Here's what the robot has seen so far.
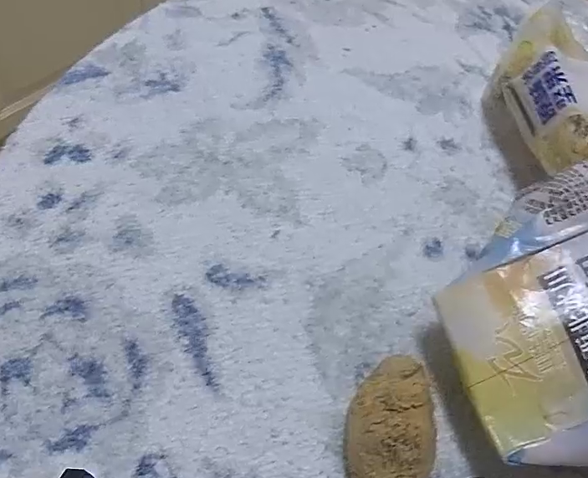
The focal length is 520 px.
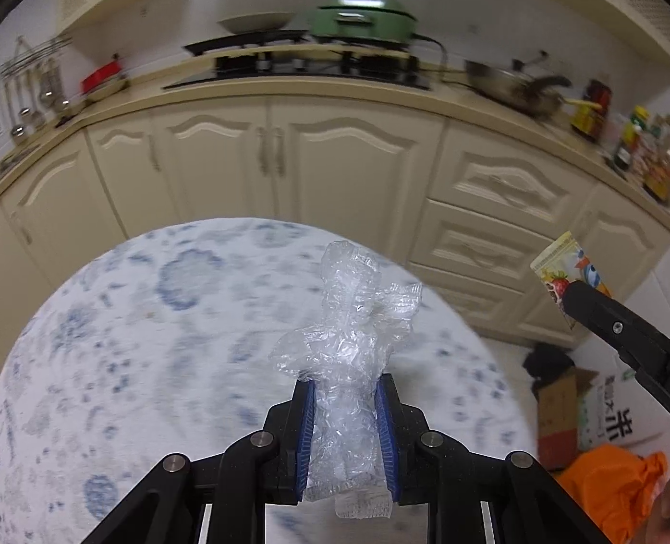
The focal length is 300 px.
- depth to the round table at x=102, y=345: 22 centimetres
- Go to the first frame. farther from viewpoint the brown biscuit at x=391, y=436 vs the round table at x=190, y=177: the round table
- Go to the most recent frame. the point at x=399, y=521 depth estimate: 14 centimetres
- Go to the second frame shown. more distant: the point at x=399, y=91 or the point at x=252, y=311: the point at x=399, y=91
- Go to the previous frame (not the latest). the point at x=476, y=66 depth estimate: 24 centimetres
